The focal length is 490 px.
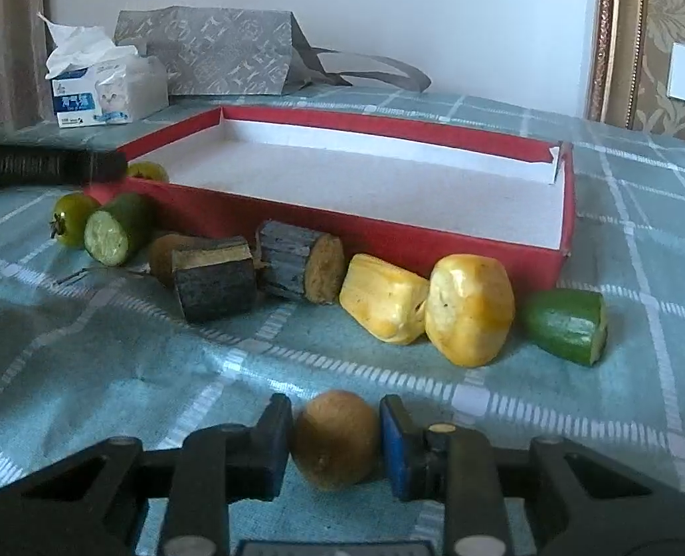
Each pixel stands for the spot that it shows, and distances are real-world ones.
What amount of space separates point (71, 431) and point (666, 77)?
83.8 centimetres

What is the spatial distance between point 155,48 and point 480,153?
0.495m

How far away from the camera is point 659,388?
17.9 cm

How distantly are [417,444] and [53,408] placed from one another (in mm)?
146

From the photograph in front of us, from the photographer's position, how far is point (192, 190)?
0.270 meters

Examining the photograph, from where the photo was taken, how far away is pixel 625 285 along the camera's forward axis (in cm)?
25.0

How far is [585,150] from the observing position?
475mm

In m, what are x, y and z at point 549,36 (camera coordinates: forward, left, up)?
(0.725, -0.355, 0.415)

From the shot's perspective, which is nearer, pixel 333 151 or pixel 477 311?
pixel 477 311

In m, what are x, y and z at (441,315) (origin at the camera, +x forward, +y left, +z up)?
(0.188, -0.038, -0.014)

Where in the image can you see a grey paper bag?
(217, 44)

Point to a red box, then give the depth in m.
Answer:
[363,227], 0.237 m

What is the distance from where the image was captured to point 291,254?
218 mm

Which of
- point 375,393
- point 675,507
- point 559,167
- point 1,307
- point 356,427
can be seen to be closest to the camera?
point 675,507

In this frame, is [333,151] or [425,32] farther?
[425,32]

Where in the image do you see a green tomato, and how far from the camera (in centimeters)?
(72, 219), 26.5 centimeters

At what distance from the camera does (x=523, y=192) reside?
350 millimetres

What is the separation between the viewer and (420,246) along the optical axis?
0.230 metres

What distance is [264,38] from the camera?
23.30 inches

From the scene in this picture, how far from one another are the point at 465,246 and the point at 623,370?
9.2 cm

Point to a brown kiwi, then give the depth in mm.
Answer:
[335, 447], 123 mm

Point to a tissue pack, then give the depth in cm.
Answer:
[107,88], 52.6 cm
